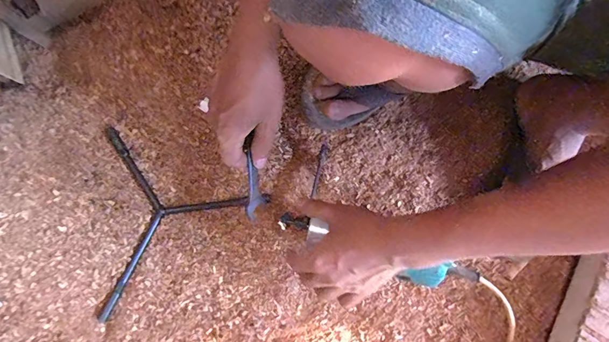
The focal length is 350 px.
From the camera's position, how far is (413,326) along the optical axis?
0.46 m

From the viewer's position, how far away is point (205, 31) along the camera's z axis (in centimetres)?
50.0

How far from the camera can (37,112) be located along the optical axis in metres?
0.48

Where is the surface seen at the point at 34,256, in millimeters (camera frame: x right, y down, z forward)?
(-314, 100, 408)

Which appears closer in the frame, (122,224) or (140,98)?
(122,224)

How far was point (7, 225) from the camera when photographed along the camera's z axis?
397 millimetres

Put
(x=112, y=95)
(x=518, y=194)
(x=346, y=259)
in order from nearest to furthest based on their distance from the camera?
(x=518, y=194), (x=346, y=259), (x=112, y=95)

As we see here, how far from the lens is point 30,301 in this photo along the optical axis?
403 mm

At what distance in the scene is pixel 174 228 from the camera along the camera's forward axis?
47.2cm

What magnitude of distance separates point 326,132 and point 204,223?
0.22 meters

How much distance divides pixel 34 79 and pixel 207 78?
25.6 cm

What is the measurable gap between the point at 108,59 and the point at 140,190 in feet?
0.71

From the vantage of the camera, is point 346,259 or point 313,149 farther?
point 313,149

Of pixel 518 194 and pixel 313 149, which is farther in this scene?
pixel 313 149

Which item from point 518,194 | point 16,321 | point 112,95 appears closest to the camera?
point 518,194

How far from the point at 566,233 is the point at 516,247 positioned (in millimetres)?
33

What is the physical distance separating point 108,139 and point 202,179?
14.2cm

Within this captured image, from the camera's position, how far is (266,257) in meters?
0.48

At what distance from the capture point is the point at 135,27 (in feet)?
1.67

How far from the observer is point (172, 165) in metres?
0.50

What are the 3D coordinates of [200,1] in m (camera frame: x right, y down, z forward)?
(-0.143, -0.234, 0.485)

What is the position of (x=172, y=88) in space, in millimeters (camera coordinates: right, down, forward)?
(-196, -123, 523)

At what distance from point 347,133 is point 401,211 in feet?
0.45
